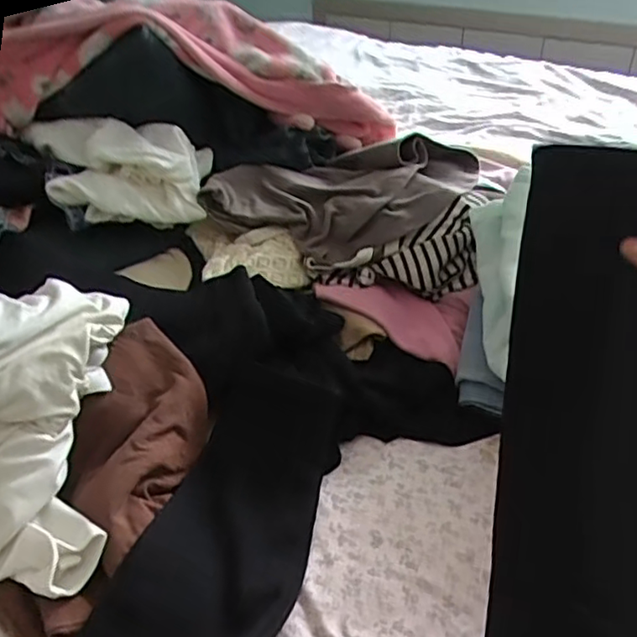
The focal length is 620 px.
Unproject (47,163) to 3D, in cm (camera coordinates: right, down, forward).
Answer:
(-35.1, -20.1, 81.8)

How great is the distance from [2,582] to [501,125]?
119.9 cm

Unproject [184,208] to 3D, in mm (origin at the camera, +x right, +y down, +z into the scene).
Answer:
(-168, -137, 784)

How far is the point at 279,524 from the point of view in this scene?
20.52 inches

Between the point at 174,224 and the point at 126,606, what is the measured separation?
0.48 metres

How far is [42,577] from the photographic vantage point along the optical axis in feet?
1.50

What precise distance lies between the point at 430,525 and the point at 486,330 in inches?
8.45

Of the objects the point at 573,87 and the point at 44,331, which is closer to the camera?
the point at 44,331

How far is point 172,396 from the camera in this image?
1.903 ft

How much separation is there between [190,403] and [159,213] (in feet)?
0.95

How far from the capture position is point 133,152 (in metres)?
0.77

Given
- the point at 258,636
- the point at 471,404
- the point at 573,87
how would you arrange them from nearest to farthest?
the point at 258,636
the point at 471,404
the point at 573,87

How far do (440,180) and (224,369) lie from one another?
1.254 feet

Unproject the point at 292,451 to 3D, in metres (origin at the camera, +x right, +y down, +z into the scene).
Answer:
(-0.024, 0.121, 0.567)

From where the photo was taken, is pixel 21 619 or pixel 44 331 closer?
pixel 21 619

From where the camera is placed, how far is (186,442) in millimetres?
569

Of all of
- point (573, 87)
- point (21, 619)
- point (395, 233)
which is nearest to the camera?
point (21, 619)

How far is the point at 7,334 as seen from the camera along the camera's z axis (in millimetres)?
527

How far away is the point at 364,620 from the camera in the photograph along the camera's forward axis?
464 mm

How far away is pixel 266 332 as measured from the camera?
24.98 inches

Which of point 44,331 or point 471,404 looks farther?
point 471,404

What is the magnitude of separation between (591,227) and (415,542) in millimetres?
297

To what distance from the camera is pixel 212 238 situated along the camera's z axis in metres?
0.81
